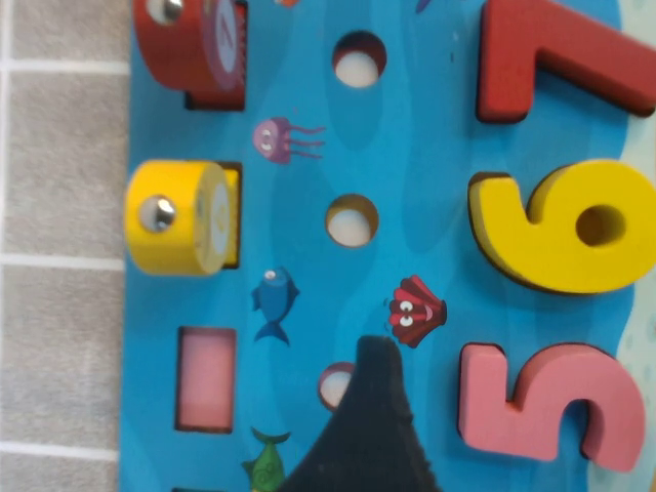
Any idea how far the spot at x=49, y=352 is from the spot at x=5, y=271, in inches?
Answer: 0.9 in.
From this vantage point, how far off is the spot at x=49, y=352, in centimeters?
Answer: 15.7 cm.
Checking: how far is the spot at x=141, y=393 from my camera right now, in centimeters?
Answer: 14.7 cm.
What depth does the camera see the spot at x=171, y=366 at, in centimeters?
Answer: 14.6 cm.
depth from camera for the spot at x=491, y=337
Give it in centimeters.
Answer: 14.0 cm.
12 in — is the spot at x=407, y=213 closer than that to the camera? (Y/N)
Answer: Y.
